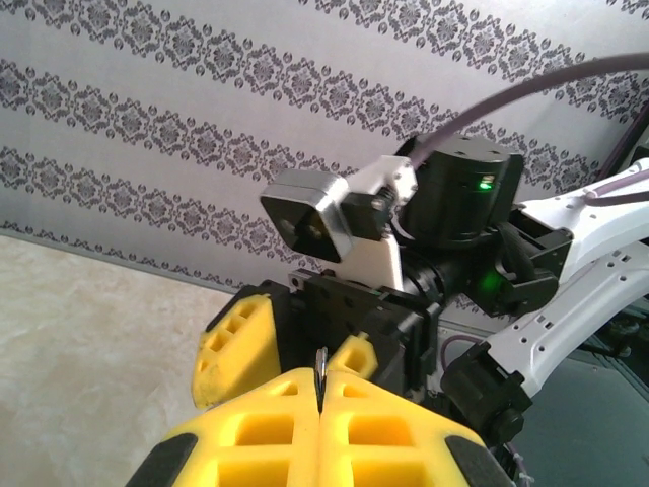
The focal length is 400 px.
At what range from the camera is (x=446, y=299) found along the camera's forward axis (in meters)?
0.26

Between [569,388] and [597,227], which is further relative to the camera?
[569,388]

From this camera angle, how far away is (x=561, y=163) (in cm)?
66.6

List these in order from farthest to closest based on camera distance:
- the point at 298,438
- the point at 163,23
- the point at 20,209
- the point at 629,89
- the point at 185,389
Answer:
the point at 20,209 > the point at 629,89 > the point at 163,23 > the point at 185,389 > the point at 298,438

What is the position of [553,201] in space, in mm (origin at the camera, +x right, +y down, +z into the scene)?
(203, -39, 342)

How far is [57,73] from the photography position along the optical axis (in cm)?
58.9

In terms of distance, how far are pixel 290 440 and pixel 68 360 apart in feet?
1.57

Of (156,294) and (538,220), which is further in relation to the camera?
(156,294)

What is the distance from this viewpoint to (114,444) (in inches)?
15.02

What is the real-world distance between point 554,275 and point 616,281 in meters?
0.18

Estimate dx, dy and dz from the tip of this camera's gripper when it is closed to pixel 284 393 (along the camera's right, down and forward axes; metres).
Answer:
(-0.008, -0.005, -0.013)

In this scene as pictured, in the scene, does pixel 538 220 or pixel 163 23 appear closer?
pixel 538 220

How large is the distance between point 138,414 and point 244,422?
0.41 metres

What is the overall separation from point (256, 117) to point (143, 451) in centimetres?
47.2

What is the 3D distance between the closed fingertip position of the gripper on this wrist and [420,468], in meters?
0.04

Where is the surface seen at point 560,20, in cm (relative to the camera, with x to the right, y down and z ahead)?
(35.1, -32.7, 57.1)

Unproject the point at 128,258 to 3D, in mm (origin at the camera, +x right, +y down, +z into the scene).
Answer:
(-346, 21, 725)

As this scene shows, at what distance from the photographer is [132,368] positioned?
0.47 meters

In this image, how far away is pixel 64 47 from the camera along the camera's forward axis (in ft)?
1.88

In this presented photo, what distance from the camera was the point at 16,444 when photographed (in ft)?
1.17

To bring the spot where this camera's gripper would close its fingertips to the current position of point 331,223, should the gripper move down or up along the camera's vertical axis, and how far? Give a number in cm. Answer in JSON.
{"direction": "up", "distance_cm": 4.5}

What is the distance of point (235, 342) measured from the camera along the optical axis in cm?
20.5

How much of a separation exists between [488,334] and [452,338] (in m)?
0.11

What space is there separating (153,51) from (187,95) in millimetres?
74

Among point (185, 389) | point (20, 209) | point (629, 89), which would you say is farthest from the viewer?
point (20, 209)

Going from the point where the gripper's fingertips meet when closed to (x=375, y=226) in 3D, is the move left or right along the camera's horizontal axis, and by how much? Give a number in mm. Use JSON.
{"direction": "right", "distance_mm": 26}

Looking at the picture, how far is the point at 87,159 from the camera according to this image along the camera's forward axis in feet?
2.12
